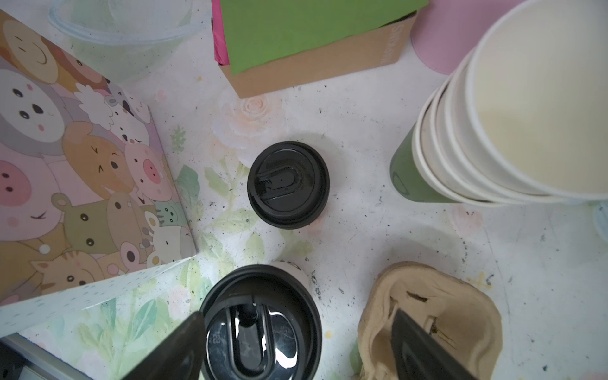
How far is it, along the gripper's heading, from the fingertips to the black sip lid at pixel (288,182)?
13.5 cm from the fingertips.
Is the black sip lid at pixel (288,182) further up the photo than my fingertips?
Yes.
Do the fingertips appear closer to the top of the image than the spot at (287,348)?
Yes.
